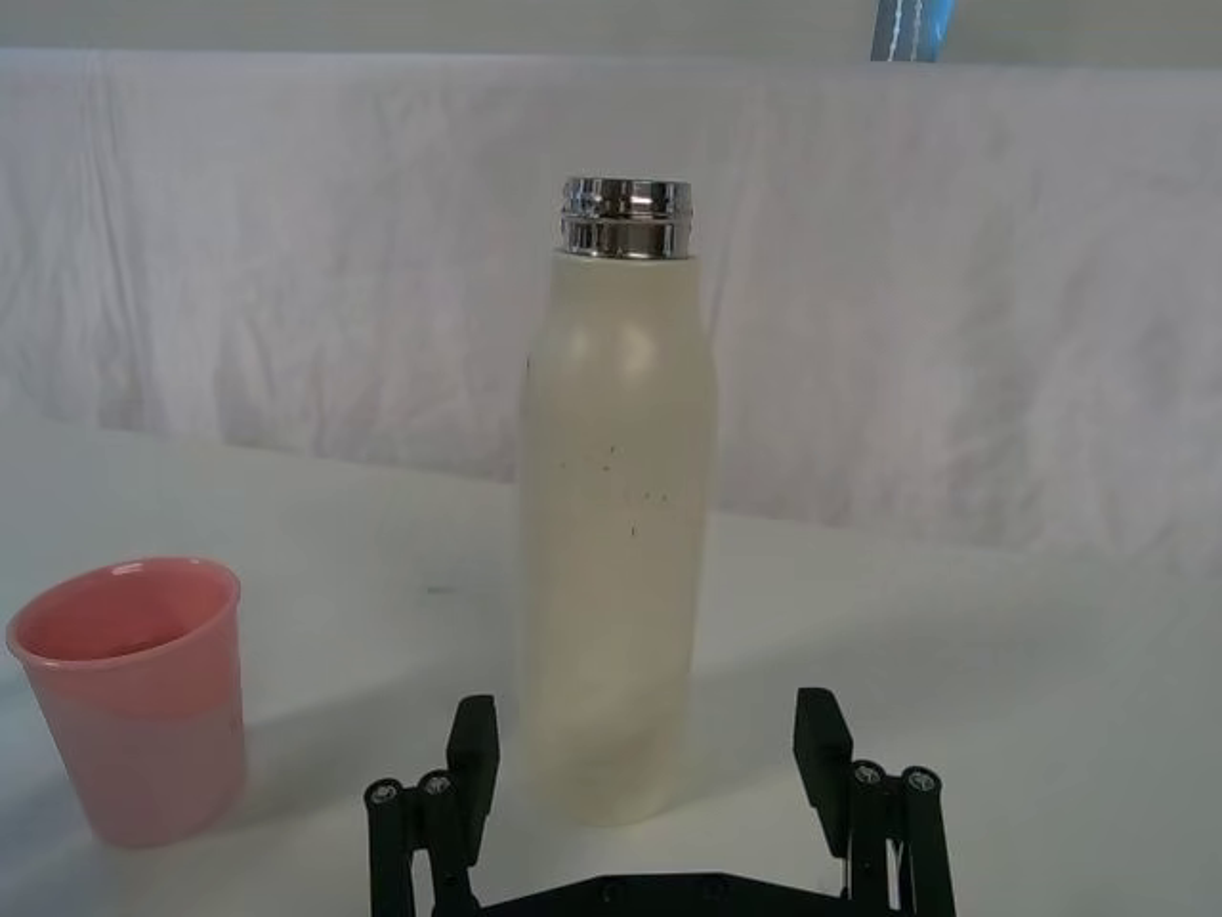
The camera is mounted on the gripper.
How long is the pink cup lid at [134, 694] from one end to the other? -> 100mm
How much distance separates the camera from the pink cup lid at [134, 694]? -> 233mm
